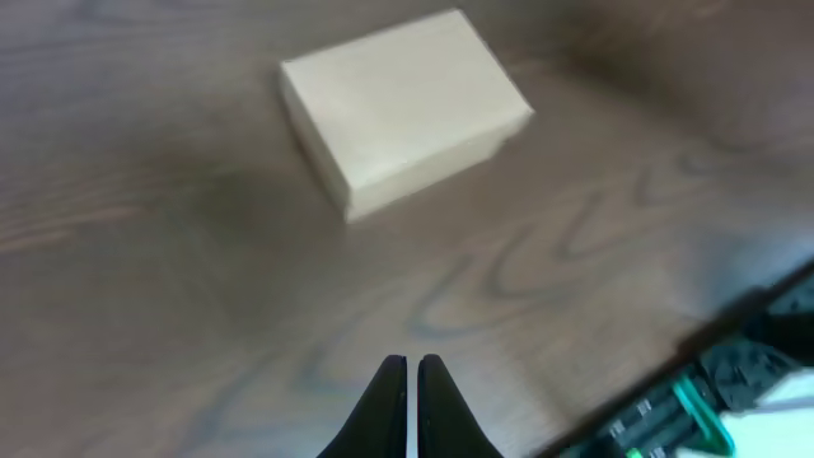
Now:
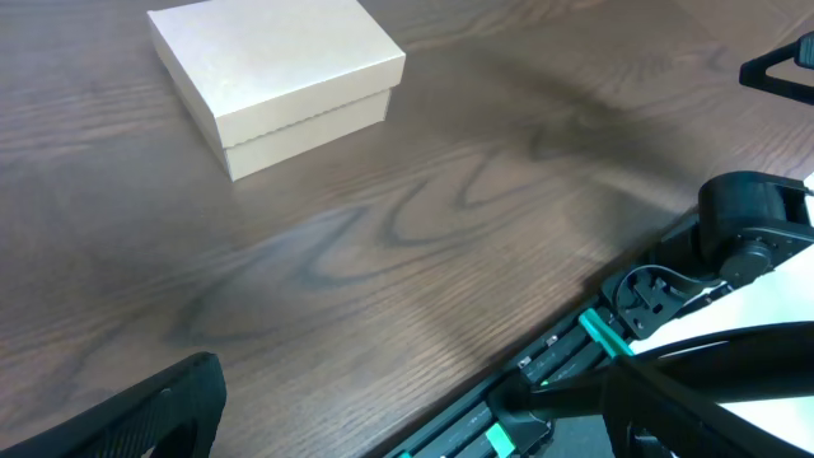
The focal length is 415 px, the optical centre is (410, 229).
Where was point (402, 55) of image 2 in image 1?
[526, 110]
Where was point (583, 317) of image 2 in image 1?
[677, 387]
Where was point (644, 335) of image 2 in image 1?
[737, 408]
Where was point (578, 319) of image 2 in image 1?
[672, 389]
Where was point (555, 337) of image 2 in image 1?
[648, 406]
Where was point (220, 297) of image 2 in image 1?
[339, 344]
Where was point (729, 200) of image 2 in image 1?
moved
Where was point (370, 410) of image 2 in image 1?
out of view
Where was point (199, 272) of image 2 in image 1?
[319, 319]
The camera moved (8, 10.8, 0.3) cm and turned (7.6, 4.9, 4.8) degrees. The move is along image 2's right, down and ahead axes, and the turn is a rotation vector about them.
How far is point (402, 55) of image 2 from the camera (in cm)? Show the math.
Same point in image 1: (526, 110)
Lens distortion: small
Without the rotation = (526, 110) rotated by (-7.6, -4.9, -4.8) degrees = (478, 162)
Parallax in y = 162 - 55 = 107 px
Pixels from centre = 162 - 229 = -67 px
Depth = (focal length · move down - pixels from centre · move ahead) / parallax = (415 · 10.8 - (-67) · 0.3) / 107 = (4482 - (-20.1)) / 107 = 4502.1 / 107 = 42.1 cm
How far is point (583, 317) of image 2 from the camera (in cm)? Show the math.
Same point in image 1: (677, 387)
Lens distortion: small
Without the rotation = (677, 387) rotated by (-7.6, -4.9, -4.8) degrees = (657, 421)
Parallax in y = 421 - 317 = 104 px
Pixels from centre = 421 - 229 = 192 px
Depth = (focal length · move down - pixels from centre · move ahead) / parallax = (415 · 10.8 - 192 · 0.3) / 104 = (4482 - 57.6) / 104 = 4424.4 / 104 = 42.5 cm
